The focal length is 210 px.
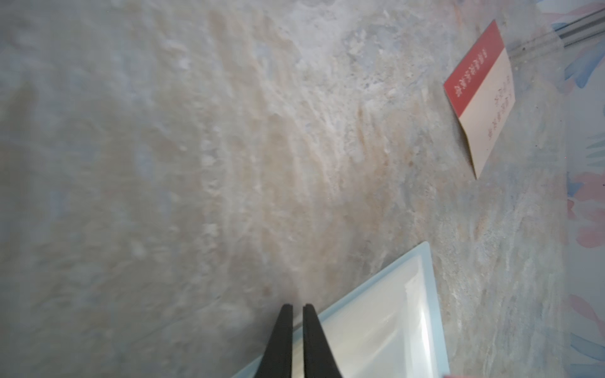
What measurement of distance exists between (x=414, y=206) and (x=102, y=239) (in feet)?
0.551

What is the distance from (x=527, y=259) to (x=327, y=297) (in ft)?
1.068

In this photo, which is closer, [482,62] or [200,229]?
[200,229]

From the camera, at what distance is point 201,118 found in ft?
0.271

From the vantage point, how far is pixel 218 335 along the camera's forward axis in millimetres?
85

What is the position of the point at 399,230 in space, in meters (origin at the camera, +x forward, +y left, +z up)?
(0.143, -0.068, -0.024)

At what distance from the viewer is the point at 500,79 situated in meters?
0.233

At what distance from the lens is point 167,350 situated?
0.250ft

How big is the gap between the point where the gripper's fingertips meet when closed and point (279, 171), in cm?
6.0

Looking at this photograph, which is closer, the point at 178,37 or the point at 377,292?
the point at 178,37

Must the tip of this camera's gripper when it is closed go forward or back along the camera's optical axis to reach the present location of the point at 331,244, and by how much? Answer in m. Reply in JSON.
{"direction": "forward", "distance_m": 0.018}

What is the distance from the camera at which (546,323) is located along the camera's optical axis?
312 millimetres

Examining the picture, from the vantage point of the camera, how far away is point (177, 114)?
7.9cm

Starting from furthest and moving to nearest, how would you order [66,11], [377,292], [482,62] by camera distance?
1. [482,62]
2. [377,292]
3. [66,11]

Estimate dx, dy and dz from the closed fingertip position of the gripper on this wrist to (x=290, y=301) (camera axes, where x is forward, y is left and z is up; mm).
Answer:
(6, 4, 2)

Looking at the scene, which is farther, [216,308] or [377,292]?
[377,292]

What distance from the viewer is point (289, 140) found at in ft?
0.334

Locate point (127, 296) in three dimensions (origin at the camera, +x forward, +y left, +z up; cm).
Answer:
(7.1, 5.7, -3.3)

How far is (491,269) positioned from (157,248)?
0.291 meters

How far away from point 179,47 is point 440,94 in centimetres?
18.5

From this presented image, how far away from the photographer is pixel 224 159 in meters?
0.087

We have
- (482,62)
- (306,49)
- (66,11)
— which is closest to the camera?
(66,11)

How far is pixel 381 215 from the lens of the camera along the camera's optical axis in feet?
0.439

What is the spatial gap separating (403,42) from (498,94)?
165 mm

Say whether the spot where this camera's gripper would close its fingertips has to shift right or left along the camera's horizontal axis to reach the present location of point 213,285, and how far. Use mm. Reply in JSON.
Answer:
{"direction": "left", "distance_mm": 34}

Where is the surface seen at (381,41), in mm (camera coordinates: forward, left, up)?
(136, -54, 91)

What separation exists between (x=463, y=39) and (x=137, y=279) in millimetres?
288
